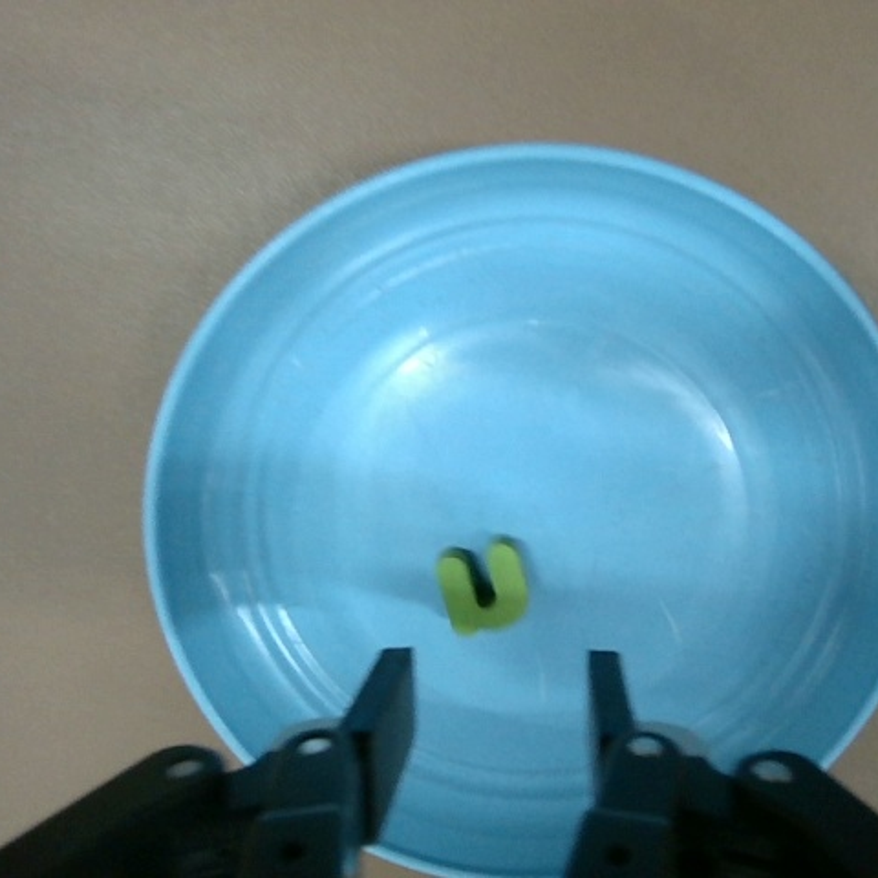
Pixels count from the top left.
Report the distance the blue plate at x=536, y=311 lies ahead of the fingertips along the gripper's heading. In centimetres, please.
3

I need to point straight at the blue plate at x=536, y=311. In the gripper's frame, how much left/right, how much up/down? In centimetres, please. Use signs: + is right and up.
1, 10

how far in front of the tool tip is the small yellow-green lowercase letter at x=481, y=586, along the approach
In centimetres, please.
4

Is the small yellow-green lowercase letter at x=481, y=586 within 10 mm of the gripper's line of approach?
no

